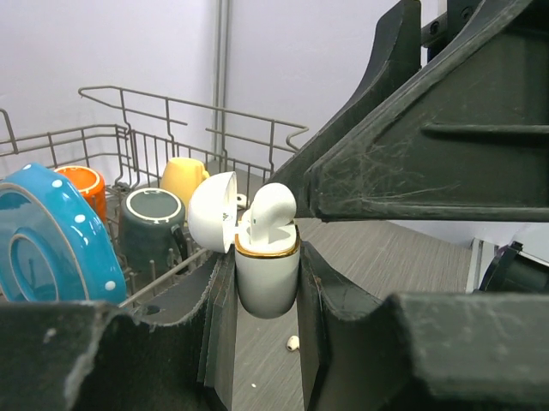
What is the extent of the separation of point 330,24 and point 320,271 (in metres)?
0.76

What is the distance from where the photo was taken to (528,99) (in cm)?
9.1

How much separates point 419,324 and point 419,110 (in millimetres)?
67

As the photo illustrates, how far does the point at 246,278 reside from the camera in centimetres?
10.8

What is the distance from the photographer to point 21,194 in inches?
10.42

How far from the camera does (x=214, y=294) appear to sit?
89mm

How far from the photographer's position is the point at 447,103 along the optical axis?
3.40 inches

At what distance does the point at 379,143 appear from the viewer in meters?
0.08

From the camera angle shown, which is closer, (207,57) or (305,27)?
(305,27)

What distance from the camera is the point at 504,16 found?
0.277 ft

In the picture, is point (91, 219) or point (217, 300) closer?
point (217, 300)

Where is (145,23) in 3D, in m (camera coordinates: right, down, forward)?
(-0.267, -0.378, 0.685)

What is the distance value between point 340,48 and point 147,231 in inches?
22.67

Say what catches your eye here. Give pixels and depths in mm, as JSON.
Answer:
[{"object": "white charging case", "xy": [268, 283], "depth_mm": 106}]

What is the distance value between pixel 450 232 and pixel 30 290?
765mm

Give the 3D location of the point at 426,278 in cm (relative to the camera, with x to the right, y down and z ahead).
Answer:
(26.6, 12.6, 59.1)

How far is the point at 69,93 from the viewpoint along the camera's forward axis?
0.61 m

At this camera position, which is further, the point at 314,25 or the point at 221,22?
the point at 221,22
